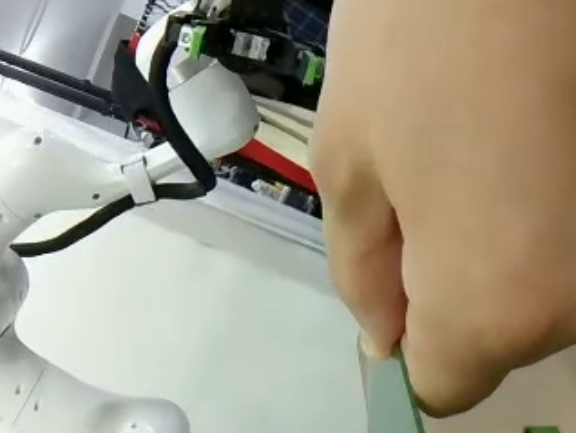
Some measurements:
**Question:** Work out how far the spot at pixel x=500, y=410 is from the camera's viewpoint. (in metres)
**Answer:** I'd estimate 0.50 meters.

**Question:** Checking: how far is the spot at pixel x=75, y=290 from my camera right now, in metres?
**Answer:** About 1.88 meters.

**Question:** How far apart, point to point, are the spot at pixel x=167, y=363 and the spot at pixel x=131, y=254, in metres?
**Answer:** approx 0.36 meters

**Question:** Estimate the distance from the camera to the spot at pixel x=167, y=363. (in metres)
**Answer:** The depth is 1.96 meters.

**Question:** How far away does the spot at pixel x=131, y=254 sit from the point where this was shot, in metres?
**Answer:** That's 1.86 meters.

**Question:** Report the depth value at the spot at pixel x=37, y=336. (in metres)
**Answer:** Roughly 1.92 meters.

